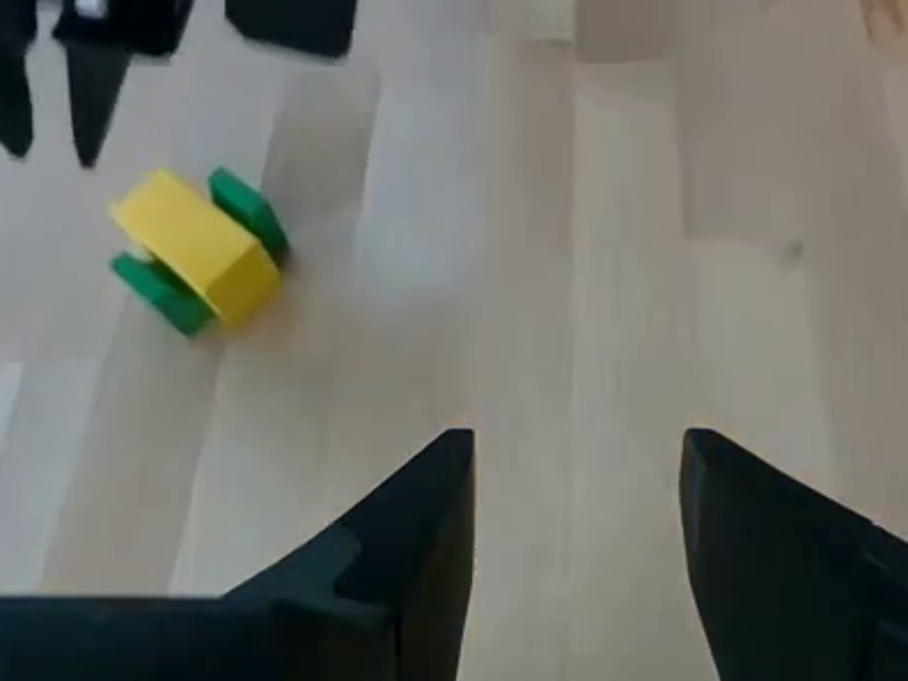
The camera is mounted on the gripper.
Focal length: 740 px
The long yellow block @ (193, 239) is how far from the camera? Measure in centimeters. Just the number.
28.7
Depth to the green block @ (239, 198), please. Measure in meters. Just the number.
0.296
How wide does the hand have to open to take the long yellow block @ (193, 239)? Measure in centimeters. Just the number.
2.8
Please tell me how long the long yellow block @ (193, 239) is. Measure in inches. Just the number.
2.7
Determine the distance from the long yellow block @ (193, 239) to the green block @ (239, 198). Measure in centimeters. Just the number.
2.5
